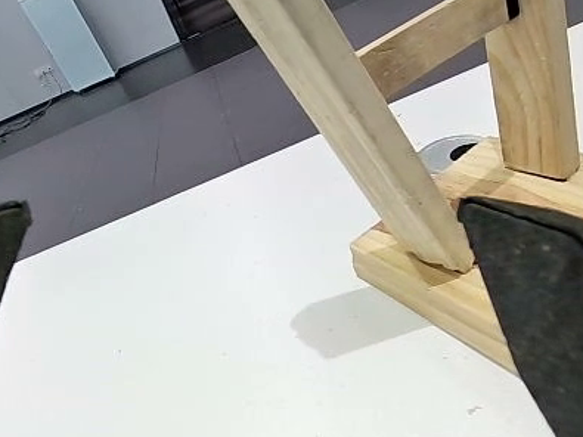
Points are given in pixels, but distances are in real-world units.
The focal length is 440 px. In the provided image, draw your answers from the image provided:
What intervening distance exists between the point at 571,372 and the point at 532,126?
24.9 centimetres

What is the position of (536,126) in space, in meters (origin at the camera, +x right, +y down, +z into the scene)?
(0.149, -0.057, 0.278)

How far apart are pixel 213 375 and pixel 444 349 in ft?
0.47

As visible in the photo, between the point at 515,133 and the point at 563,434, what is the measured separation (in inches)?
10.09

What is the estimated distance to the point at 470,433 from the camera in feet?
0.69

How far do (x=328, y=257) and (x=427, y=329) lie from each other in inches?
4.24

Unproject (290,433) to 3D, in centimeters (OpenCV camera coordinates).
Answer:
(-0.1, 11.3, 24.0)

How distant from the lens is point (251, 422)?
0.829 ft

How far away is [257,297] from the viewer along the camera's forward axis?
0.34m

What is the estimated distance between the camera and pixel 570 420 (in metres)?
0.07

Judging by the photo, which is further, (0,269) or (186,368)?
(186,368)

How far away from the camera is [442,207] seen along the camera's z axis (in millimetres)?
237

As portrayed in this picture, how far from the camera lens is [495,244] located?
85mm

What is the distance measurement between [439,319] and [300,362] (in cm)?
8.6

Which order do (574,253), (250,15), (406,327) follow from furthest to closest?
(406,327), (250,15), (574,253)

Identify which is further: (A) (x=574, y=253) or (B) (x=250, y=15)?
(B) (x=250, y=15)

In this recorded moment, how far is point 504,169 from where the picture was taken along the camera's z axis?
0.32 metres

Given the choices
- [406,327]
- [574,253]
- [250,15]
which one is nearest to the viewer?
[574,253]

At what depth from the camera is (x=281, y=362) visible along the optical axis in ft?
0.92

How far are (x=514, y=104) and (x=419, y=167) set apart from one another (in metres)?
0.10

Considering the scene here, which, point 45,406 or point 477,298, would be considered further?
point 45,406

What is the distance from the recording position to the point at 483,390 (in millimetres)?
222

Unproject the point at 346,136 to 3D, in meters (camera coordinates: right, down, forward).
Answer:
(0.026, -0.040, 0.215)
